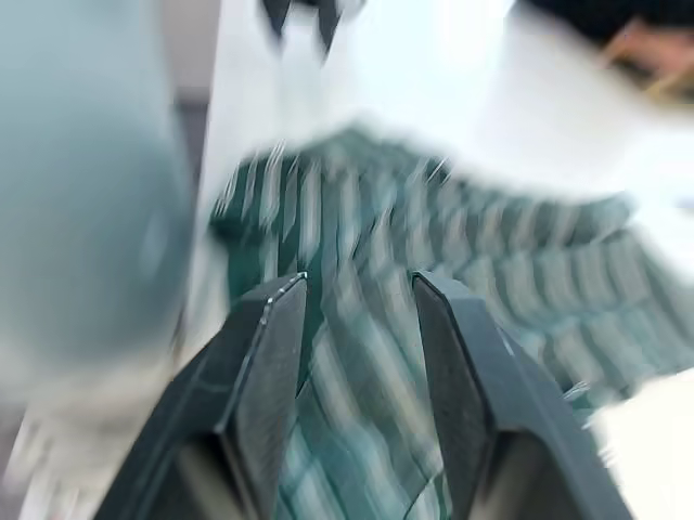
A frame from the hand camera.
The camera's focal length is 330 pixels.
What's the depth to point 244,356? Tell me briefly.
Around 61 millimetres.

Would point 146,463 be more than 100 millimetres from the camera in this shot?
Nope

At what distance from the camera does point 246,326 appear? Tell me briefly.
The camera is 68 millimetres from point 246,326.

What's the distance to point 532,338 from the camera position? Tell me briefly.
Close to 251 millimetres.

